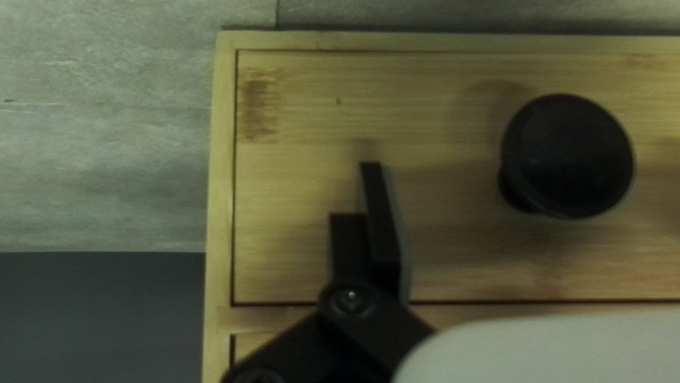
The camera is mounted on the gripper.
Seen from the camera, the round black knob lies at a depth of 15.1 cm.
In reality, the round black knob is 3.0 cm wide.
